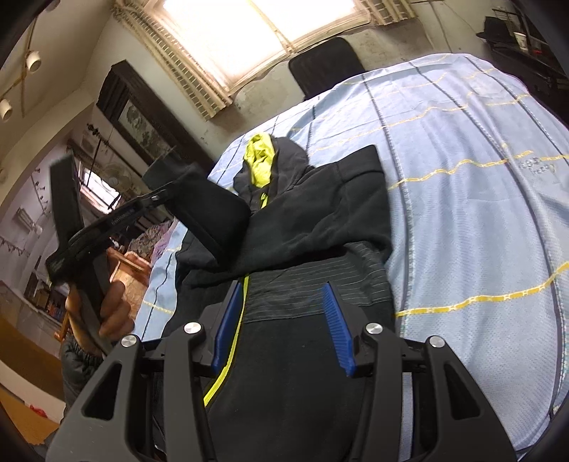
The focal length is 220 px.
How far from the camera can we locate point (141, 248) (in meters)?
2.149

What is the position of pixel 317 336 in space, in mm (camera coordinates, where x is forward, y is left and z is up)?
(177, -31, -91)

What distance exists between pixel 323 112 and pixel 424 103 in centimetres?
27.2

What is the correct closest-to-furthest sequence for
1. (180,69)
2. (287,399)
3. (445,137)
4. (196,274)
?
(287,399) < (445,137) < (196,274) < (180,69)

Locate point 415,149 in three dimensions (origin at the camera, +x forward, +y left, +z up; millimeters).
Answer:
(242, -180, 113)

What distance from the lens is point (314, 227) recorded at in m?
0.243

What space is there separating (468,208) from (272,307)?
227mm

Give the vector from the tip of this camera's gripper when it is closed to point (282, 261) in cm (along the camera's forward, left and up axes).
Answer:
(12.1, 0.2, 0.4)

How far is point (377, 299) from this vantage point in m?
0.156

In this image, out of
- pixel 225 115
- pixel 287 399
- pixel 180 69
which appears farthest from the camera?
pixel 225 115

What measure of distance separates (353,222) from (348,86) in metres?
0.507

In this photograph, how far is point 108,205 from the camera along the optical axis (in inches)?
106.07

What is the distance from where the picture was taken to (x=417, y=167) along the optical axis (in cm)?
22.4

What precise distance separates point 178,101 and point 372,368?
6.261 ft

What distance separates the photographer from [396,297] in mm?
162

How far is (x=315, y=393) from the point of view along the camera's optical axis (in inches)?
5.49

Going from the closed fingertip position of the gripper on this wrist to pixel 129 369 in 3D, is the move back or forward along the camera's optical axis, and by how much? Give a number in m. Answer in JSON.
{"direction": "back", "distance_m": 0.080}

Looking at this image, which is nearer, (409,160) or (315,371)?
(315,371)

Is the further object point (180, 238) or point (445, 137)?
point (180, 238)

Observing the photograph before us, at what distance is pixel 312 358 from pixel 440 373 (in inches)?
5.31

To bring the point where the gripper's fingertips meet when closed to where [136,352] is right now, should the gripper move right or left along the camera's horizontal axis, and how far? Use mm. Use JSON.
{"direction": "left", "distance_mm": 55}

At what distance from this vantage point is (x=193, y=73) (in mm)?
1038

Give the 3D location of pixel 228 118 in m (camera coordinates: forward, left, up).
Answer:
(1.467, 0.411, 0.864)

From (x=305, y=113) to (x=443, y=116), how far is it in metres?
0.355

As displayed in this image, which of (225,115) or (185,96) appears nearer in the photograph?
(185,96)

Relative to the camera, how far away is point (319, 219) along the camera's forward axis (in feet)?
0.800

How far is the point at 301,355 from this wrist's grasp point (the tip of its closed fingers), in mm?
87
